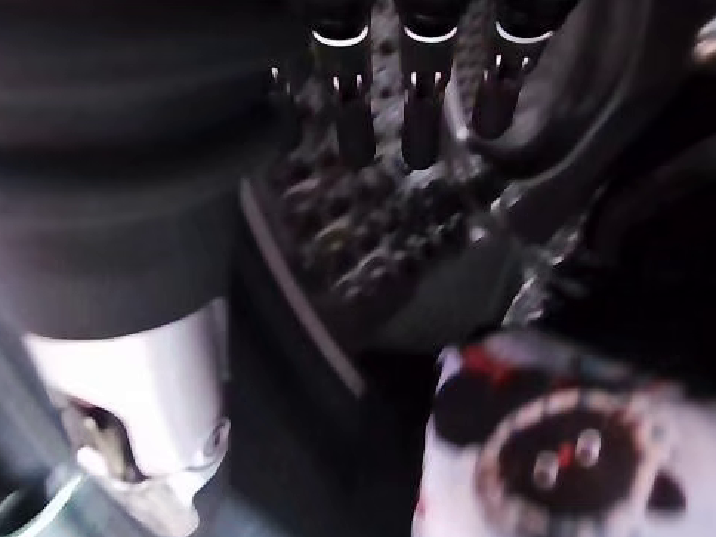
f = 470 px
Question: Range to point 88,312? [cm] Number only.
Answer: 7.9

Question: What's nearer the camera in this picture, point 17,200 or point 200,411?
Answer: point 17,200

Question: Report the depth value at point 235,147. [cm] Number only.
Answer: 6.7

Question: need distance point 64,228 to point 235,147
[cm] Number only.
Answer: 2.6

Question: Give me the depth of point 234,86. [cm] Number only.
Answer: 6.0

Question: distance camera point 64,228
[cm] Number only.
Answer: 6.6

